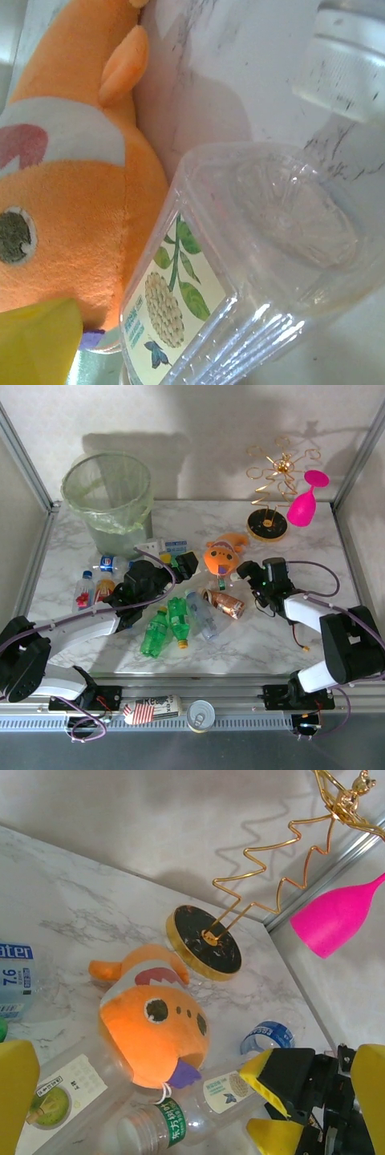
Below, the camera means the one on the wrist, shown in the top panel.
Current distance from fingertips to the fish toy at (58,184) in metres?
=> 0.087 m
